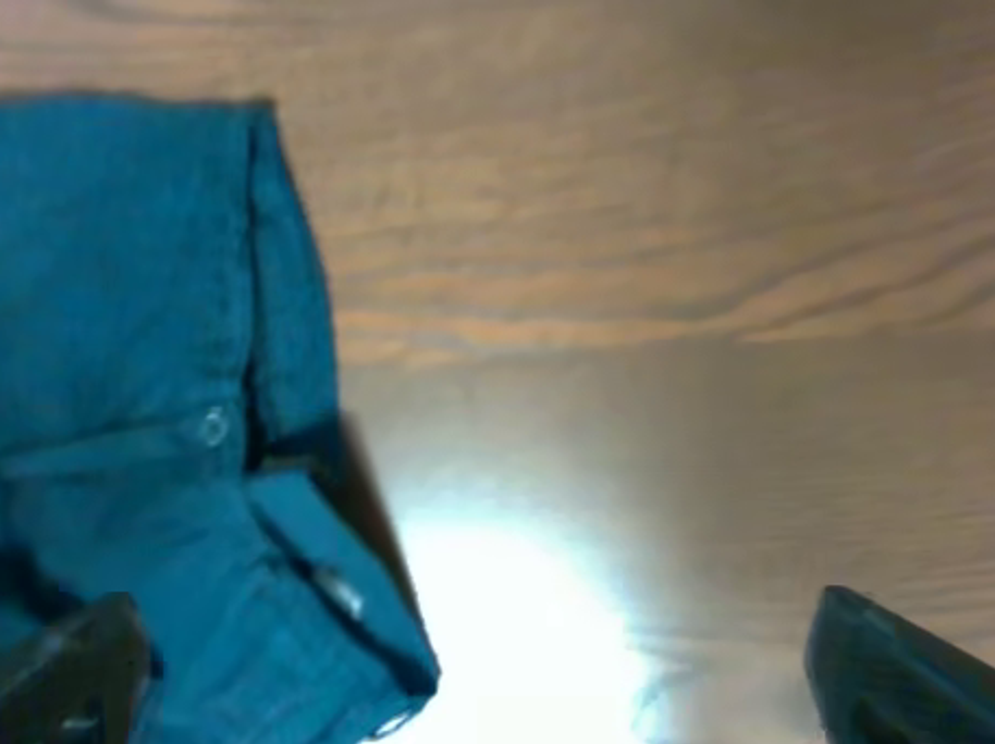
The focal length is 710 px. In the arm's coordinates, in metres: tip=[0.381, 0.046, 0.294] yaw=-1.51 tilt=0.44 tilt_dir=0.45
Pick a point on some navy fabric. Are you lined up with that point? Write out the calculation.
Navy fabric: pixel (57, 362)
Going straight down, the gripper lands at: (567, 439)
Offset right in the image ≈ -0.322 m
Offset up in the image ≈ 0.042 m
Image right, in the arm's axes = (cos(yaw), sin(yaw)) = (cos(-1.51), sin(-1.51)) = (0.061, -0.998)
Image up, in the arm's axes = (-sin(yaw), cos(yaw)) = (0.998, 0.061)
Move = offset right × image right + offset up × image up = -0.322 × (0.061, -0.998) + 0.042 × (0.998, 0.061) = (0.022, 0.324) m
New position = tip + move = (0.381, 0.046) + (0.022, 0.324) = (0.403, 0.370) m
Distance to move = √(0.022² + 0.324²) = 0.325 m
Lined up (within 0.02 m)? 0.325 ≥ 0.02, so no
